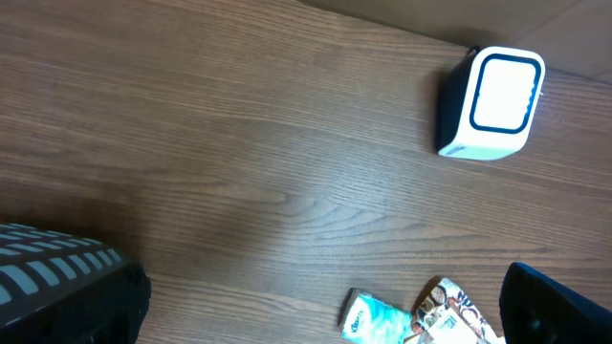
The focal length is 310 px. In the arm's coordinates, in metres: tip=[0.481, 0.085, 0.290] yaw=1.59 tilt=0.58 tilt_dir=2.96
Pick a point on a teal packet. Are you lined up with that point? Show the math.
Teal packet: at (375, 324)
Going straight down, the gripper lands at: (275, 225)
Gap right in the image ≈ 0.118 m
Gap up in the image ≈ -0.112 m
Image right, in the arm's axes = (cos(yaw), sin(yaw)) = (cos(1.59), sin(1.59)) = (-0.019, 1.000)
Image up, in the arm's axes = (-sin(yaw), cos(yaw)) = (-1.000, -0.019)
Move = gap right × image right + gap up × image up = 0.118 × (-0.019, 1.000) + (-0.112) × (-1.000, -0.019) = (0.110, 0.120) m
Goal = tip + move = (0.481, 0.085) + (0.110, 0.120) = (0.591, 0.205) m
Length of the move = √(0.110² + 0.120²) = 0.163 m
Lined up (within 0.02 m)? 0.163 ≥ 0.02, so no
